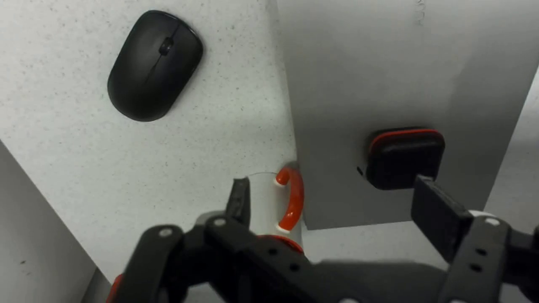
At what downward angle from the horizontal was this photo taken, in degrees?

roughly 53 degrees

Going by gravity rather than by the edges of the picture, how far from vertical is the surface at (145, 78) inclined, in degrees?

roughly 86 degrees

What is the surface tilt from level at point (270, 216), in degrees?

roughly 88 degrees

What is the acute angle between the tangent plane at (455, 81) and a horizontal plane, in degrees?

roughly 1 degree

